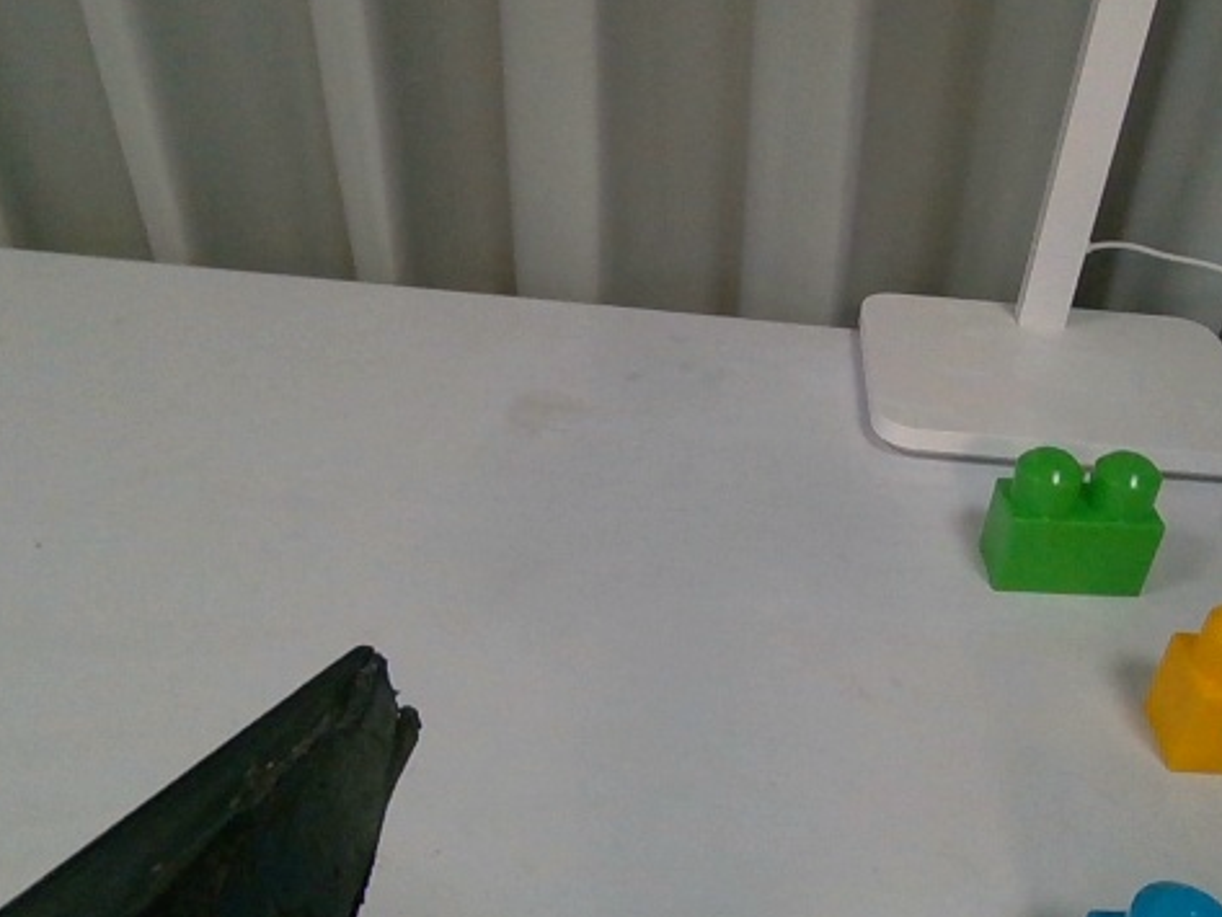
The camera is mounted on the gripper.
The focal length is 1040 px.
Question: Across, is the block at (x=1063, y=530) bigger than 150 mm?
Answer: No.

